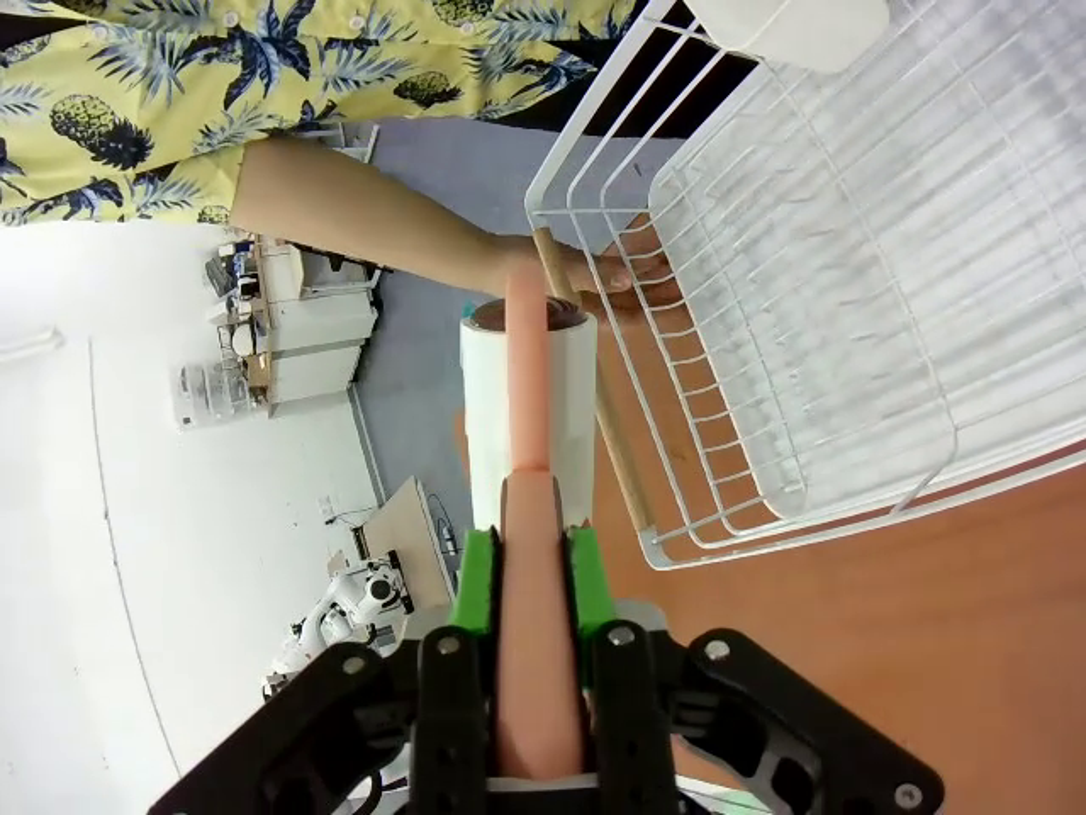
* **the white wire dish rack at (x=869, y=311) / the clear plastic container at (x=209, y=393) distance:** 5046 mm
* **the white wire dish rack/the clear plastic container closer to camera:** the white wire dish rack
